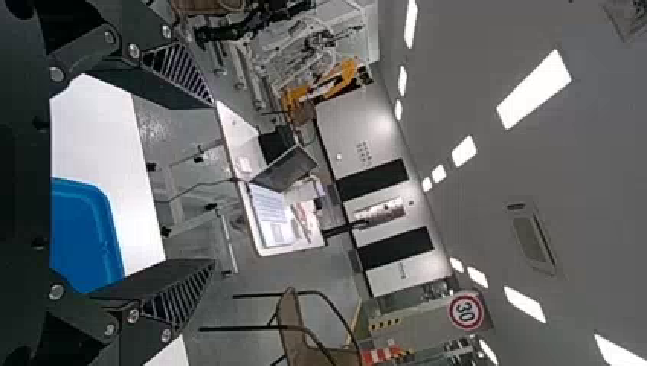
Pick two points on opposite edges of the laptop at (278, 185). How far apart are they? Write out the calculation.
Physical size ≈ 33.5 cm
Opposite edges: (263, 239), (290, 148)
Apparent size = √((290 − 263)² + (239 − 148)²) = 95 px
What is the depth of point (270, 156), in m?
1.54
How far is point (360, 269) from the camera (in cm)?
929.5
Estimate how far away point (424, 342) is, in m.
7.33
